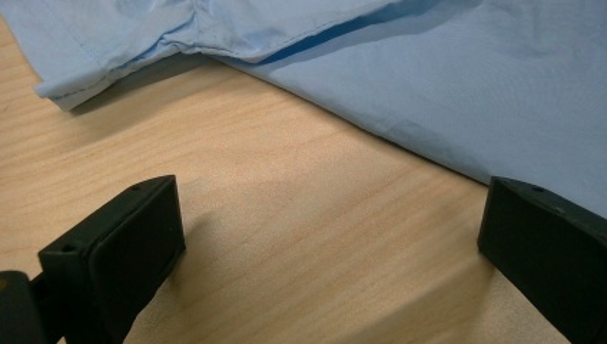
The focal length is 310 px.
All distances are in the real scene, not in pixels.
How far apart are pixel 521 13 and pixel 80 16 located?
0.197 m

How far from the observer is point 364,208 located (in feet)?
0.337

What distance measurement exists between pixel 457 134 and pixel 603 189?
0.050 m

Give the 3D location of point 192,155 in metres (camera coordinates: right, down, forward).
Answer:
(-0.040, -0.006, 0.112)

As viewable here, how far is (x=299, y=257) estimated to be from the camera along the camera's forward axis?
0.315 ft

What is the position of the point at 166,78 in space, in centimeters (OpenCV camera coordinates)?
(-5.6, -3.9, 12.7)

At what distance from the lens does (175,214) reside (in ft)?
0.265

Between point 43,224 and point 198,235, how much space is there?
0.168 ft

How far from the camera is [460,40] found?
0.439ft

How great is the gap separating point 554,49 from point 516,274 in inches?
4.31

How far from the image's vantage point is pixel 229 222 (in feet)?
0.331

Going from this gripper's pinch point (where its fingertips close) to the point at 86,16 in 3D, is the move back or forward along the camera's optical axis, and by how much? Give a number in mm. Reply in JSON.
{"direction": "forward", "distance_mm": 26}

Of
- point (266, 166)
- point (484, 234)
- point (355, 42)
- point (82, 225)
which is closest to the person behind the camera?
point (82, 225)

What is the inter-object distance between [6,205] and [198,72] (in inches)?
3.17

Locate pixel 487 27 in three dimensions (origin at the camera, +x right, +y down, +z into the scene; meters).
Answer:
(0.081, -0.063, 0.136)

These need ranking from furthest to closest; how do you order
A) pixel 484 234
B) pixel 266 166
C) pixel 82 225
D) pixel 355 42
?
pixel 355 42, pixel 266 166, pixel 484 234, pixel 82 225

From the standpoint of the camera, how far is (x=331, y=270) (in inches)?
3.72

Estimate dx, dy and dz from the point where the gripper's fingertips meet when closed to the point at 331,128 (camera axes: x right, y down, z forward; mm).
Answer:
(1, -24, 3)

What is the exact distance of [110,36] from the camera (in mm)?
133

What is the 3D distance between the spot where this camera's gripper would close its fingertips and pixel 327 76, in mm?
48

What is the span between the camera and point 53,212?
102mm

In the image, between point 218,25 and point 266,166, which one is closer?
point 266,166

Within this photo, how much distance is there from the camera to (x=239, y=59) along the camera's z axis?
0.418 feet

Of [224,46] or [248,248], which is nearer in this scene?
[248,248]

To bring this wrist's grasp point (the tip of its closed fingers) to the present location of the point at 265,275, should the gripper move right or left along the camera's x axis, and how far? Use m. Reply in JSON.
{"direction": "left", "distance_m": 0.021}

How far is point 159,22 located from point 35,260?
0.101 m

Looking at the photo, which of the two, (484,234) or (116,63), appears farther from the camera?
(116,63)
